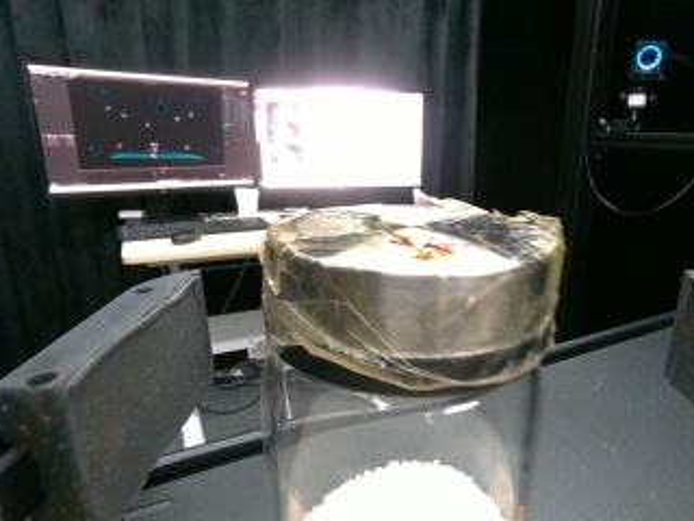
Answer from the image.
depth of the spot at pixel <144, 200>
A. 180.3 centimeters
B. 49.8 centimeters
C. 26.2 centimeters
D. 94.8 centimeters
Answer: A. 180.3 centimeters
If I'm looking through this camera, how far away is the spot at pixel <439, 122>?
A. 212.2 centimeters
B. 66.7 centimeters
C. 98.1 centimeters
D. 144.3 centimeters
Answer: A. 212.2 centimeters
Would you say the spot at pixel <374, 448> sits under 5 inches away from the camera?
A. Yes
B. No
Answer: A. Yes
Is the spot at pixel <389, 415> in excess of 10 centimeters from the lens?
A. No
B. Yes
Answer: A. No
